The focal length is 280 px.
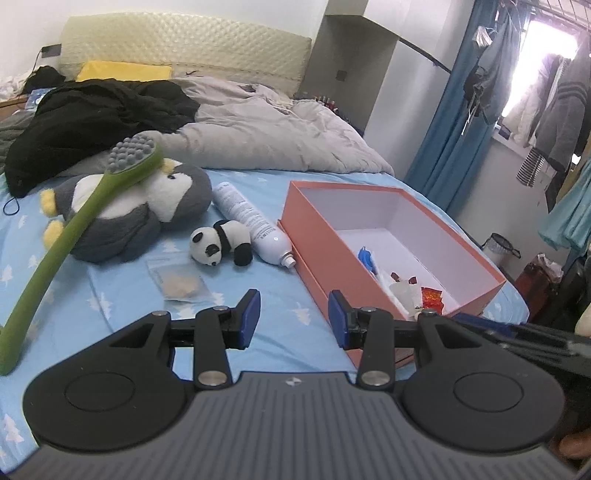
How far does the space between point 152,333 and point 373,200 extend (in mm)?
594

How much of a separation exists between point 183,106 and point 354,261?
0.780m

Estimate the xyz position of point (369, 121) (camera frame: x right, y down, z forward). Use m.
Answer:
(0.563, -0.841, 1.933)

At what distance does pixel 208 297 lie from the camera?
1.251ft

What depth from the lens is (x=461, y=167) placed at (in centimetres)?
202.3

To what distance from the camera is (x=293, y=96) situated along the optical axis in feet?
6.517

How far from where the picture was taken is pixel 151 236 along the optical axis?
0.413 metres

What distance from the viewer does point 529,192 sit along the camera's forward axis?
1.595 meters

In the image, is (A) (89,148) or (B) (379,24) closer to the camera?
(A) (89,148)

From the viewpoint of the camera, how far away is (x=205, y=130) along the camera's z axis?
67.0 cm

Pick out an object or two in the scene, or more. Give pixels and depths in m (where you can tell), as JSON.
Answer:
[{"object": "green long-handled brush", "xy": [73, 228], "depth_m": 0.289}, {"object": "small clear bag", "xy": [179, 282]}, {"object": "black garment", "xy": [92, 114], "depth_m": 0.456}, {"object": "pink open box", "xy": [373, 284], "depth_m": 0.316}, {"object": "grey duvet", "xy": [266, 136], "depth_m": 0.737}, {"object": "white spray bottle", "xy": [255, 225], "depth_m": 0.482}]

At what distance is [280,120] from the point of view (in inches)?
39.40

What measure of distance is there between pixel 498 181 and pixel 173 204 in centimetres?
241.7

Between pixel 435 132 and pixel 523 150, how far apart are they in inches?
34.15

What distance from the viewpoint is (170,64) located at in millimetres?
1467

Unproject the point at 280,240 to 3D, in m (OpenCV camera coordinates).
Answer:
(-0.025, 0.014, 0.467)

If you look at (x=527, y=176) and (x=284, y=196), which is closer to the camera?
(x=284, y=196)

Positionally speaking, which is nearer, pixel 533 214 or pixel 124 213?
pixel 124 213
